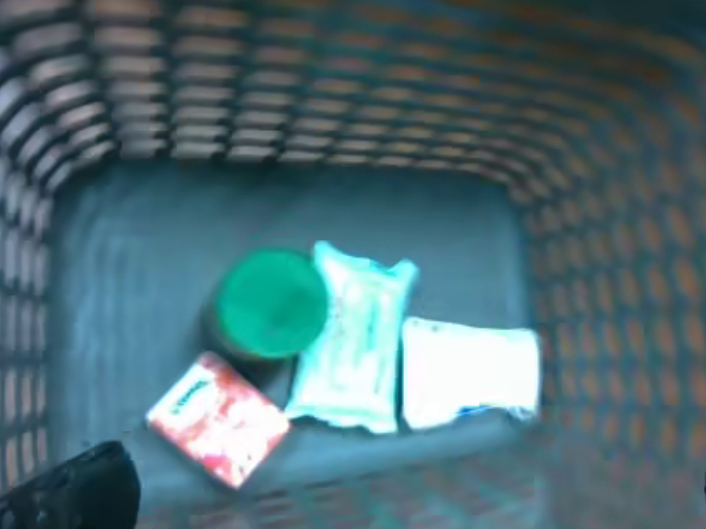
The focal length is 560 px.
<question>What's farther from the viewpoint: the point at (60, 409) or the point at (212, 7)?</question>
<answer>point at (60, 409)</answer>
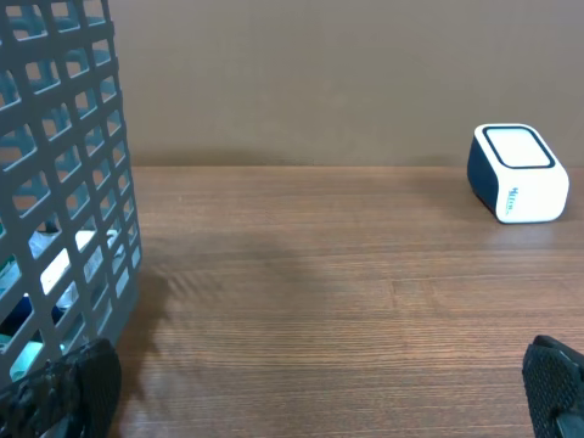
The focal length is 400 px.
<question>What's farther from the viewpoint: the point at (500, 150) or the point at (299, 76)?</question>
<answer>point at (299, 76)</answer>
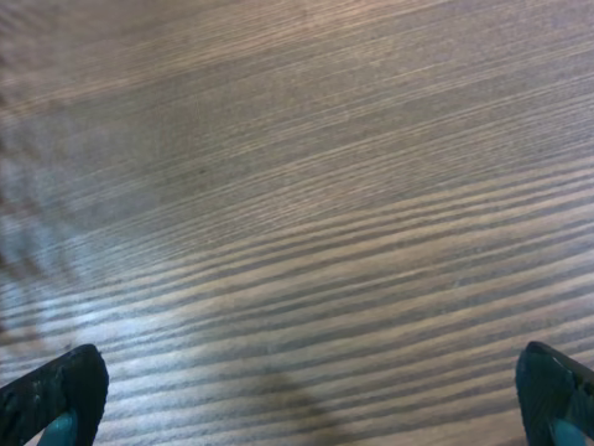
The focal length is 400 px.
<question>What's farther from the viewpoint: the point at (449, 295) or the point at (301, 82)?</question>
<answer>point at (301, 82)</answer>
